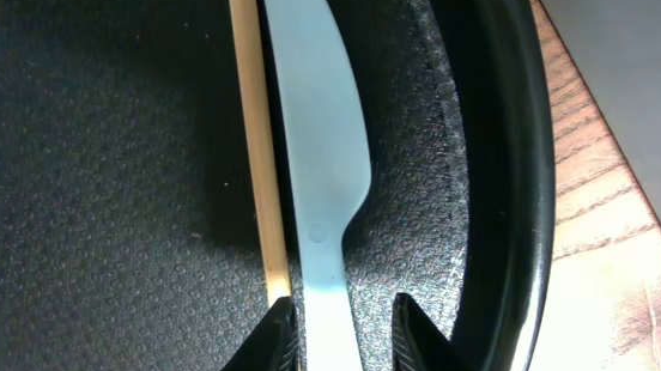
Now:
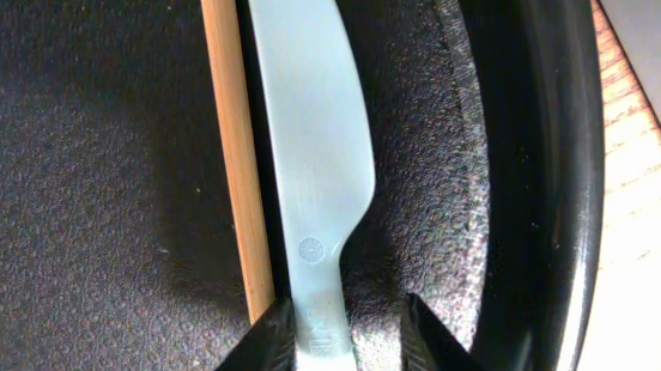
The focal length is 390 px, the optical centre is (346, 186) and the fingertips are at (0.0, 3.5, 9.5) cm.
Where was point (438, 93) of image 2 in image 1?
[425, 105]
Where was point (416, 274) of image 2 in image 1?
[407, 257]
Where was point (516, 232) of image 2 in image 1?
[491, 221]
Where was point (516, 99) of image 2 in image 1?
[489, 110]
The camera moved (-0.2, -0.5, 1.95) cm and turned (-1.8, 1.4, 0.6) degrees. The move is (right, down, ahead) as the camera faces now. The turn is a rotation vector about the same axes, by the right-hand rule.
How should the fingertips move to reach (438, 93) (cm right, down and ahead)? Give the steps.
Match in image 1: (425, 105)
Lens distortion: small
With the camera's turn undone = (425, 105) rotated by (1.8, -1.4, -0.6) degrees = (415, 92)
Disparity in x = 415 - 438 = -23 px
Pixels from centre = 415 - 346 = 69 px
Depth = (focal length * move right - pixels from centre * move ahead) / disparity = (390 * (-0.2) - 69 * 1.95) / (-23) = (-78 - 134.55) / (-23) = -212.55 / (-23) = 9.2 cm
Right of the camera = (x - centre x) * depth / focal length = (438 - 346) * 9.2 / 390 = 2.2 cm
Down from the camera = (y - centre y) * depth / focal length = (93 - 186) * 9.2 / 390 = -2.2 cm
Offset = (right, down, depth) - fingertips = (2.2, -2.2, 9.2) - (0.0, 3.5, 9.5) = (2.2, -5.7, -0.3) cm
Between the fingers? no
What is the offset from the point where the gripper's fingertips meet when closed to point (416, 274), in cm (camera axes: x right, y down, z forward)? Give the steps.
Match in image 1: (407, 257)
Lens distortion: small
With the camera's turn undone = (407, 257) rotated by (1.8, -1.4, -0.6) degrees = (398, 244)
Disparity in y = 244 - 274 = -30 px
Pixels from centre = 244 - 186 = 58 px
Depth = (focal length * move down - pixels from centre * move ahead) / disparity = (390 * (-0.5) - 58 * 1.95) / (-30) = (-195 - 113.1) / (-30) = -308.1 / (-30) = 10.3 cm
Right of the camera = (x - centre x) * depth / focal length = (416 - 346) * 10.3 / 390 = 1.8 cm
Down from the camera = (y - centre y) * depth / focal length = (274 - 186) * 10.3 / 390 = 2.3 cm
Offset = (right, down, depth) - fingertips = (1.8, 2.3, 10.3) - (0.0, 3.5, 9.5) = (1.8, -1.2, 0.8) cm
Between the fingers? maybe
